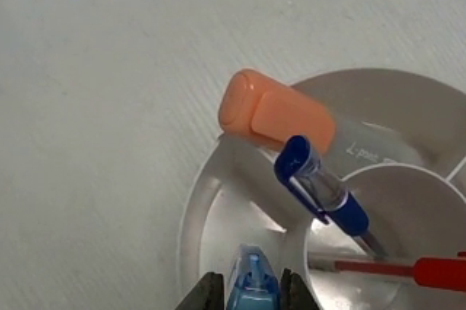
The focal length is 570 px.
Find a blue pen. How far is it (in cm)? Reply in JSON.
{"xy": [313, 187], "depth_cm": 15.9}
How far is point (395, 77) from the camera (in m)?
0.222
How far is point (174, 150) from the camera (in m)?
0.305
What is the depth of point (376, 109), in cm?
24.1
